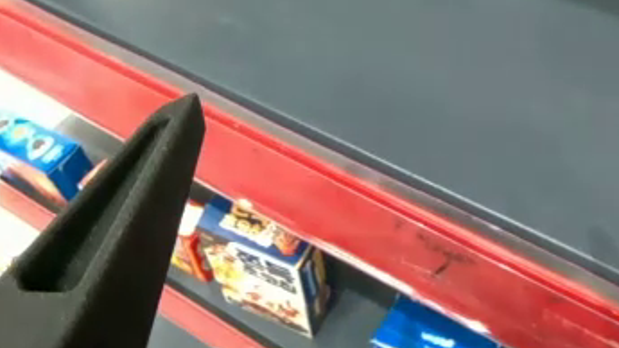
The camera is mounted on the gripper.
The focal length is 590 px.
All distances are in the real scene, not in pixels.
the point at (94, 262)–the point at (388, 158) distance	7.6 inches
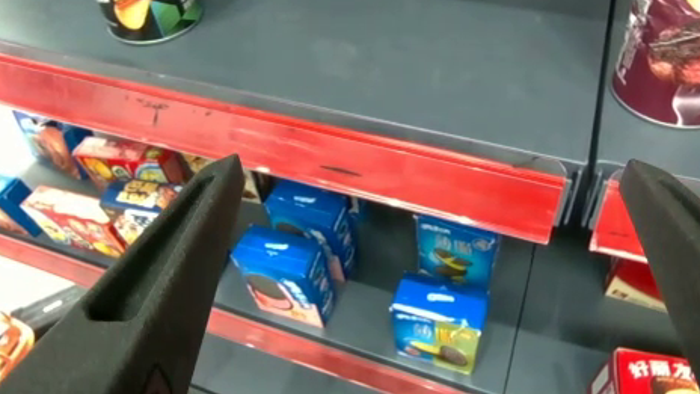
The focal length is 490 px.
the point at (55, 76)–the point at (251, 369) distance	29.1 inches
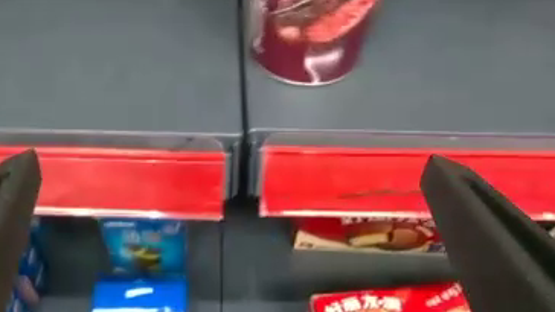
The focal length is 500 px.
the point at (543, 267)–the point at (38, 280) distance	23.7 inches
